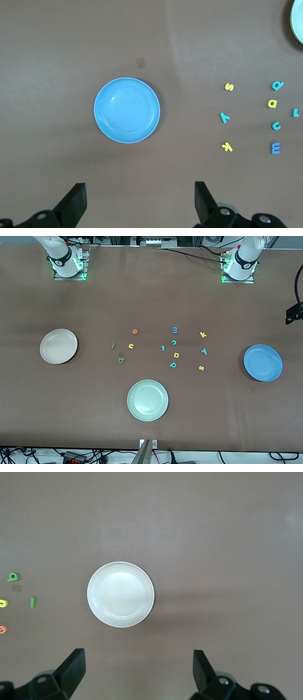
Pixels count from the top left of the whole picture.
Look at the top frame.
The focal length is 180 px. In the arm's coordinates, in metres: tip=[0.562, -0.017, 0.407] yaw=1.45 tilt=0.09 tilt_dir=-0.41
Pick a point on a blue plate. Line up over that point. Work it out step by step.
Blue plate: pixel (126, 111)
Going straight down, the gripper lands at: (152, 113)
Error right in the picture ≈ -0.081 m
Error up in the picture ≈ 0.009 m
Picture right, in the arm's axes = (cos(yaw), sin(yaw)) = (cos(1.45), sin(1.45)) = (0.121, 0.993)
Picture up, in the arm's axes = (-sin(yaw), cos(yaw)) = (-0.993, 0.121)
Move = error right × picture right + error up × picture up = -0.081 × (0.121, 0.993) + 0.009 × (-0.993, 0.121) = (-0.019, -0.079) m
New position = tip + move = (0.562, -0.017) + (-0.019, -0.079) = (0.543, -0.096) m
Length of the move = √((-0.019)² + (-0.079)²) = 0.081 m
Lined up already (within 0.02 m)? 0.081 ≥ 0.02, so no
